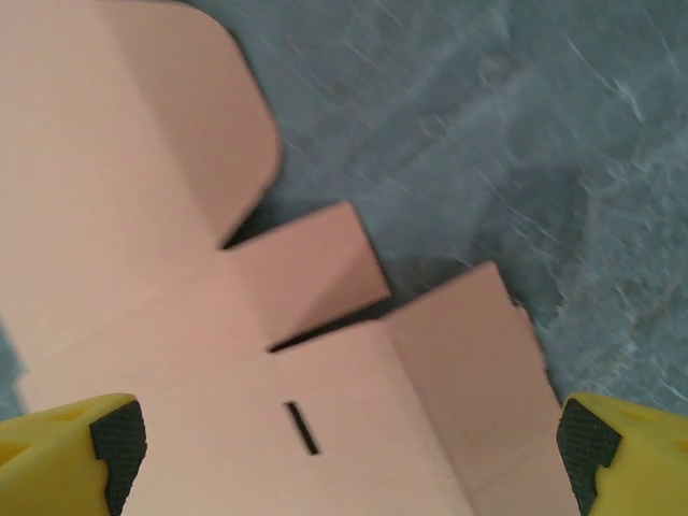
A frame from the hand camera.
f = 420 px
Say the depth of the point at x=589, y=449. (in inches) 3.2
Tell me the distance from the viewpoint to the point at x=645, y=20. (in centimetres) 10.9
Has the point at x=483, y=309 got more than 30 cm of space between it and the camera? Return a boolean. false
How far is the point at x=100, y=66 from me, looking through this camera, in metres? 0.162
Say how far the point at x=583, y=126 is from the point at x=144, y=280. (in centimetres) 16.5
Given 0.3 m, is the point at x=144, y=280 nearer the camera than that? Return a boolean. true
